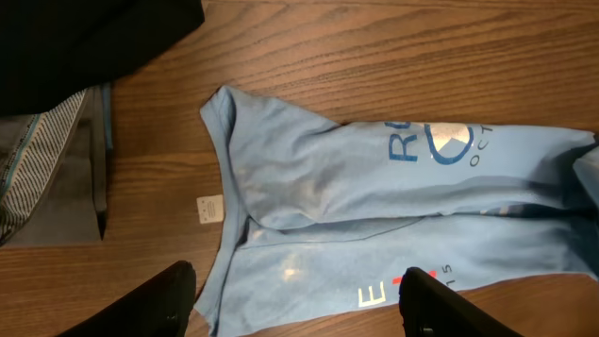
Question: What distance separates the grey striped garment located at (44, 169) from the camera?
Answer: 20.7 centimetres.

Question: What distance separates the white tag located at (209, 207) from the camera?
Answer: 28.9 centimetres.

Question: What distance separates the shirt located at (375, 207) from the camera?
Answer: 31.6 centimetres.

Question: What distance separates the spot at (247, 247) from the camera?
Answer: 30.2 centimetres.

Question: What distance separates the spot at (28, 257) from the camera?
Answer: 26.4 centimetres.

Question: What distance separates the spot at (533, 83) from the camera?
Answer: 33.6 centimetres.

